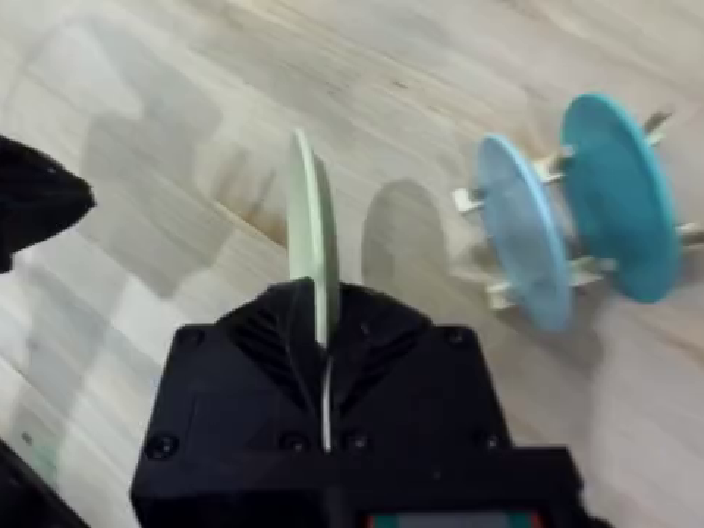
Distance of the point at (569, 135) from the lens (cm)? Approx. 31.5 centimeters.
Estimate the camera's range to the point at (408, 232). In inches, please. Approx. 15.1 inches.
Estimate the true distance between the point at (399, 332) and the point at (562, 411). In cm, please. Approx. 24.8 centimeters.
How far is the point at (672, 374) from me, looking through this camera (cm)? Approx. 34.5 centimeters.
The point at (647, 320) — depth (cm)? Approx. 34.8 centimeters.
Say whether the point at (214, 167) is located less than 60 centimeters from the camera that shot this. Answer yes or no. Yes.
